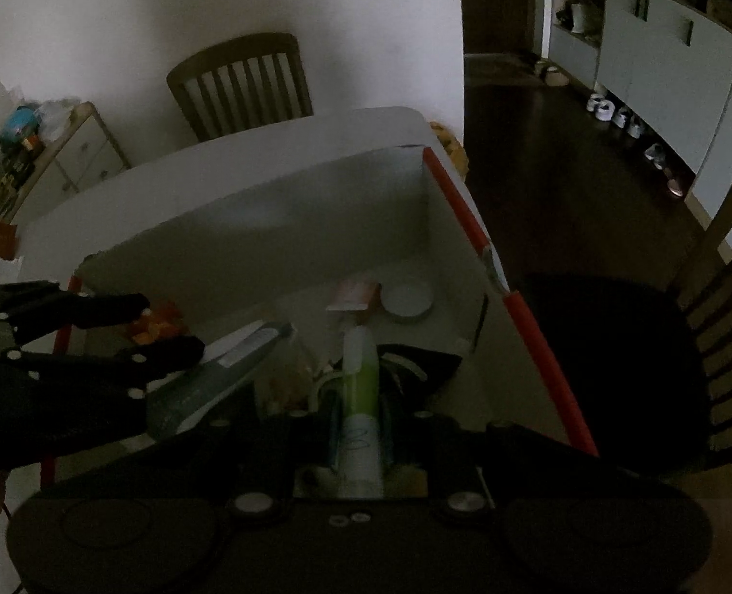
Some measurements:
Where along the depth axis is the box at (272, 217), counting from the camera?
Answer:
233 mm
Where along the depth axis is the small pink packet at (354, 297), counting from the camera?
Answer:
251 mm
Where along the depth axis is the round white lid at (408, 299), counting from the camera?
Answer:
273 mm
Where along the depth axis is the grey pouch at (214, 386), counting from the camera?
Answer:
155 mm
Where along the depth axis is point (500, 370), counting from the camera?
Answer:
181 mm
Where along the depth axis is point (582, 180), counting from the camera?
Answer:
1387 mm
